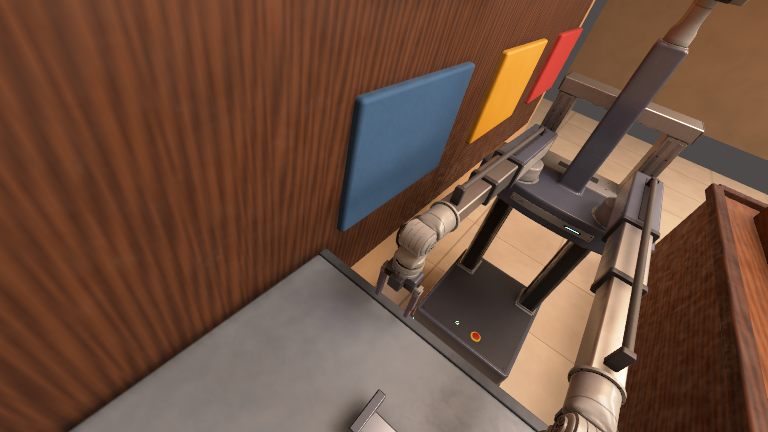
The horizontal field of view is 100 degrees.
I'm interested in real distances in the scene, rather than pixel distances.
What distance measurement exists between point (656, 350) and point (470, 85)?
4.665 ft

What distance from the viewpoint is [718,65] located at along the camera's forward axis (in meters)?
4.87

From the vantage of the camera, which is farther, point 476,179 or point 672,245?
point 672,245

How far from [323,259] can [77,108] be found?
2.142 ft

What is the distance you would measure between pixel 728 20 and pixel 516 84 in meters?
5.59

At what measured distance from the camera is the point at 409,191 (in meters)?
1.31

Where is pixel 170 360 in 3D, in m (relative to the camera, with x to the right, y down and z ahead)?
(-0.439, 0.297, 0.669)

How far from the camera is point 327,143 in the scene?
28.20 inches

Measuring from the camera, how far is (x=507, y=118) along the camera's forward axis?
2004 mm

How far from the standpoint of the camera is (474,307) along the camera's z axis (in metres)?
1.60

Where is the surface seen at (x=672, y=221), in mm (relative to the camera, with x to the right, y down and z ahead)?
(2746, 52, 3099)

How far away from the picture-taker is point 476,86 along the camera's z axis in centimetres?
126.3

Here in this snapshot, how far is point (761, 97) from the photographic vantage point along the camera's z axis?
475.4cm

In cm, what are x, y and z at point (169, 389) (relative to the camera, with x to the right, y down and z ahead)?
(-41.6, 33.7, 63.2)

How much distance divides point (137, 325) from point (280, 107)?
1.497 ft

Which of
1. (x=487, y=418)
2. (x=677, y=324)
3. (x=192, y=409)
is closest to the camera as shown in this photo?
(x=192, y=409)

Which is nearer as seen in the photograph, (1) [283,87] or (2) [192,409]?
(1) [283,87]

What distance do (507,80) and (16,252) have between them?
1601 mm

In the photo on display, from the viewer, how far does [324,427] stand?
63.7 cm

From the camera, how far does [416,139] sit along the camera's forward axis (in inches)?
40.27

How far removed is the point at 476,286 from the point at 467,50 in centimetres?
114.0

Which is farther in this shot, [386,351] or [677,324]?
[677,324]

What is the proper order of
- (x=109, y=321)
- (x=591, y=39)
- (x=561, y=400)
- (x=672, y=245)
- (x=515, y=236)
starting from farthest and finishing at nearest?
(x=591, y=39), (x=515, y=236), (x=672, y=245), (x=561, y=400), (x=109, y=321)
